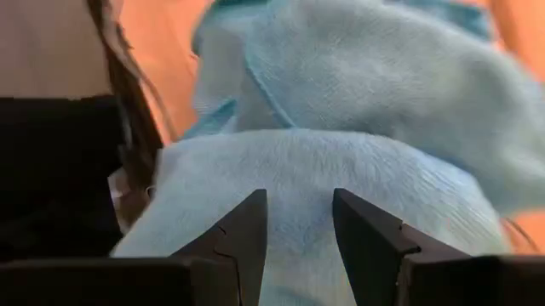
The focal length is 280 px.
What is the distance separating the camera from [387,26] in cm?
12.7

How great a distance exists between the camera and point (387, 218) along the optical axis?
0.078 meters

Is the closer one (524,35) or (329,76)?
(329,76)

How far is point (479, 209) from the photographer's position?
0.108 metres

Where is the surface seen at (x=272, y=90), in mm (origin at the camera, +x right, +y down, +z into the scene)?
(-2, -30, 131)

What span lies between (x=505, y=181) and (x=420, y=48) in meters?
0.071

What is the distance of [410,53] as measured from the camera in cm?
12.7

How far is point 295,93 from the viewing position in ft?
0.424

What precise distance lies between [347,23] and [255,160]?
0.076 meters

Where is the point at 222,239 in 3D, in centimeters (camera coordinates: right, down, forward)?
(-1.3, 2.0, 6.5)

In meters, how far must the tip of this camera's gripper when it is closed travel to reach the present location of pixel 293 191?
0.008

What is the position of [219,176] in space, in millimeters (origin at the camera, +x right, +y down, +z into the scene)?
(-26, 10, 123)

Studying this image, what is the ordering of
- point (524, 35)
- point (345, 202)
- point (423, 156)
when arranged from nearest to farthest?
point (345, 202), point (423, 156), point (524, 35)

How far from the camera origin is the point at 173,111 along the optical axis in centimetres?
27.0

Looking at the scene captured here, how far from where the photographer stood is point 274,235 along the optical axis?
0.114 meters

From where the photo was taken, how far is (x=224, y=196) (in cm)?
11.9

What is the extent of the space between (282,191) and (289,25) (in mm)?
79

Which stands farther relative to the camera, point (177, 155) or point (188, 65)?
point (188, 65)

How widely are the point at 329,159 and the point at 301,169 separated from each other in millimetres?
13

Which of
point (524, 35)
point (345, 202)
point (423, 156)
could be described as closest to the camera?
point (345, 202)

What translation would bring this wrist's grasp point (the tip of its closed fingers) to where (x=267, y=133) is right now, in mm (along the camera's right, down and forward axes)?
(-15, -28, 17)

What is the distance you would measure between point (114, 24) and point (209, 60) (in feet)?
0.563

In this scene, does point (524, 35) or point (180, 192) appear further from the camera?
point (524, 35)

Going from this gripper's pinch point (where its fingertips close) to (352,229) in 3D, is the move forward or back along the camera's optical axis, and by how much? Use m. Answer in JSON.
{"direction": "back", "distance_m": 0.025}

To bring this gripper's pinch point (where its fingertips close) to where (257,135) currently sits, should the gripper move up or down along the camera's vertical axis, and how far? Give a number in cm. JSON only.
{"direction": "up", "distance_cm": 2.7}

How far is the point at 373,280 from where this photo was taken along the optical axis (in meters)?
0.072

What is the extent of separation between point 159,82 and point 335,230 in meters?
0.238
